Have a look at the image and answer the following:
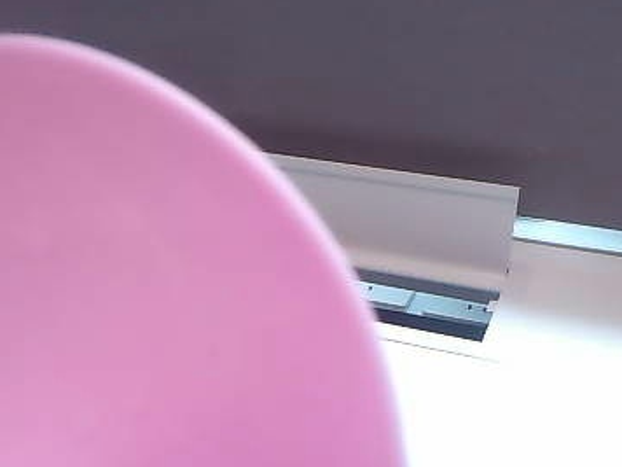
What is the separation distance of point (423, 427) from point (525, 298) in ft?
0.48

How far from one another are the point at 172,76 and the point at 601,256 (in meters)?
0.32

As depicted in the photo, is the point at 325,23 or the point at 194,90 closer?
the point at 325,23

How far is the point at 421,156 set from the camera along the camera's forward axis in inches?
20.65

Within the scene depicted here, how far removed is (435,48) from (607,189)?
138mm

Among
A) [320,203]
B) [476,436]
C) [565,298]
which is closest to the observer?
[476,436]

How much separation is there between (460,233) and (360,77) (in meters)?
0.12

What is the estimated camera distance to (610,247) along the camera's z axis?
21.03 inches

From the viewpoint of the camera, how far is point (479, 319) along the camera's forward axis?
448 mm

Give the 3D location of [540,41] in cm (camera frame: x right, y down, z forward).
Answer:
(13.3, -11.1, 46.6)

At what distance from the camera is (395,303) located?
1.533ft

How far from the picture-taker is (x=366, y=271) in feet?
1.68

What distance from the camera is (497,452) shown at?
342 mm

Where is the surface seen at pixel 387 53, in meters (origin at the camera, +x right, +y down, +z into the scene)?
(0.047, -0.112, 0.501)

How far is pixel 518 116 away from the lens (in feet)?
1.61

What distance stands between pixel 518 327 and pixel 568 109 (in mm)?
138

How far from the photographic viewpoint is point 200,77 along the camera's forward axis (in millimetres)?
556

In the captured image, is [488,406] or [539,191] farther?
[539,191]

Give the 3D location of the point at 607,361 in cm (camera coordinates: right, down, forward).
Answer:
(15.5, 6.7, 40.8)

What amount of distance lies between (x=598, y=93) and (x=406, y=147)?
0.12 metres

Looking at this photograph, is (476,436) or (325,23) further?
(325,23)

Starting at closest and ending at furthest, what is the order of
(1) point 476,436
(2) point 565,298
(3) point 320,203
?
(1) point 476,436
(2) point 565,298
(3) point 320,203

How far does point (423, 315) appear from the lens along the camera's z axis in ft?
1.49
